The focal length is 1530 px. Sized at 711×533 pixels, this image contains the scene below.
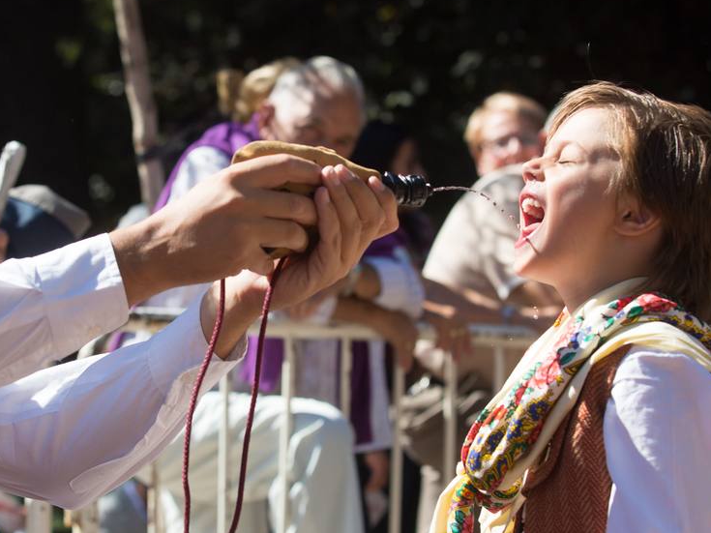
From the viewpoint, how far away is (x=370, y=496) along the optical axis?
5307mm

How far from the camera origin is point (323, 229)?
2.25 m

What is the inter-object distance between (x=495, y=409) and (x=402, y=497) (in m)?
3.02

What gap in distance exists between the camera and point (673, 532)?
2468 millimetres

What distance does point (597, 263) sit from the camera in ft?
9.33

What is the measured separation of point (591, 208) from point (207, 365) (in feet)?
2.57

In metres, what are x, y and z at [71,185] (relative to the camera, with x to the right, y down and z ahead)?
(-1.87, -0.53, 9.94)

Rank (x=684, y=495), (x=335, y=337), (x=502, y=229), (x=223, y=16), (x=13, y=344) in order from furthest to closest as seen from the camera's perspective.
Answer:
(x=223, y=16)
(x=502, y=229)
(x=335, y=337)
(x=684, y=495)
(x=13, y=344)

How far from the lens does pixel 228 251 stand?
7.01 feet

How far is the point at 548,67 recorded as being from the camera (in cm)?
984

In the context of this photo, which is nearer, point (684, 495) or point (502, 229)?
point (684, 495)

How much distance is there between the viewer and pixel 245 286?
2539mm

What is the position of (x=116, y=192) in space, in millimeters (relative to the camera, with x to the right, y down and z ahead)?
(-1764, -550, 11205)

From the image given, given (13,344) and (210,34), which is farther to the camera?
(210,34)

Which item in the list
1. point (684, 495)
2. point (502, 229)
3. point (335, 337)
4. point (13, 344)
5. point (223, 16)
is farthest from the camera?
point (223, 16)

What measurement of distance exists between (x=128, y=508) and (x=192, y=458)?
131cm

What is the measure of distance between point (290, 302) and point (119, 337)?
2.37 m

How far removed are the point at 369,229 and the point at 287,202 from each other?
0.17 m

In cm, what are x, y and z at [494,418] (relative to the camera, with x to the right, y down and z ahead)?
(25, 27, 274)

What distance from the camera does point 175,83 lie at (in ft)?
35.2

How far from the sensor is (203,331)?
2.60m

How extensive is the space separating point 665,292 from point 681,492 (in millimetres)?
431
